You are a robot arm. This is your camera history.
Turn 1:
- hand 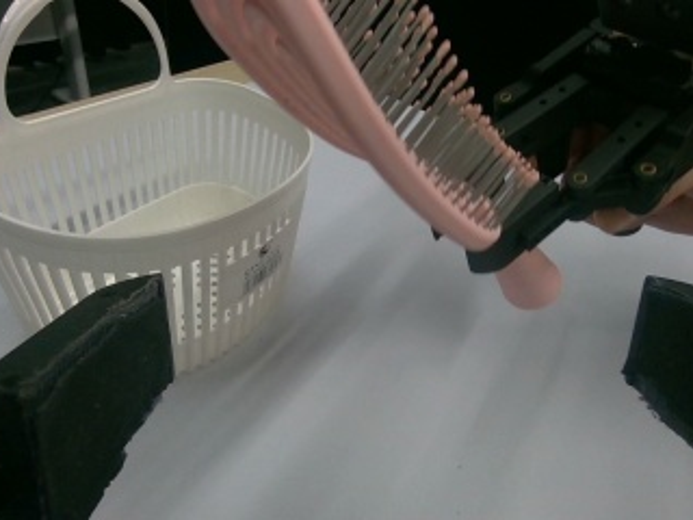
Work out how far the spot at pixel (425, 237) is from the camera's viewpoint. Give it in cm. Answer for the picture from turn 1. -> 37.9 cm
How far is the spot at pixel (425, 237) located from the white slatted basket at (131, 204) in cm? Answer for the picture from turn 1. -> 21.5 cm
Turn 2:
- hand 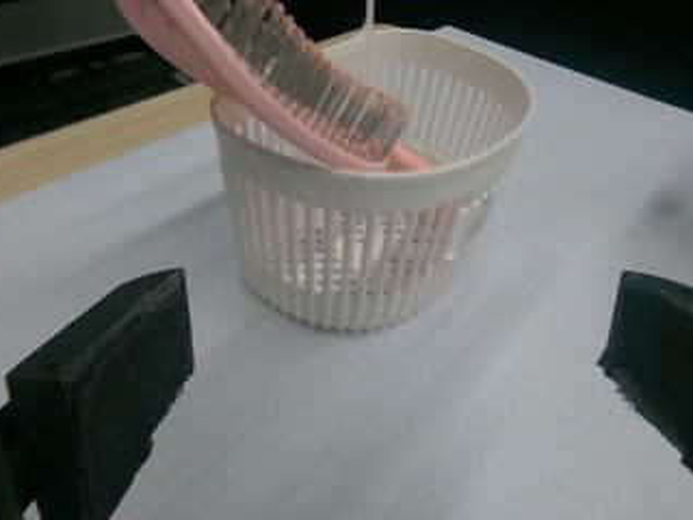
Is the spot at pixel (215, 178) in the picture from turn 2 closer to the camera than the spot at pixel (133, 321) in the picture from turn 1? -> no
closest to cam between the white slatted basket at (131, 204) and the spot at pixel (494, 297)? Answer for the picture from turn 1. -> the white slatted basket at (131, 204)
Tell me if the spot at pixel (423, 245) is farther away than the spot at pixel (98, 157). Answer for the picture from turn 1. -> yes
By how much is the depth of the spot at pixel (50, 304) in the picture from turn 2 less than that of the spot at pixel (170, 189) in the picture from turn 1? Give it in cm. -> 5.4 cm
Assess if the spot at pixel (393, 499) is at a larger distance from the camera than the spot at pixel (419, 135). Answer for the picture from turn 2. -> no
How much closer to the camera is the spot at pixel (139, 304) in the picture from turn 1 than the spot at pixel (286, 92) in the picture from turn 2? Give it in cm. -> 7.9 cm
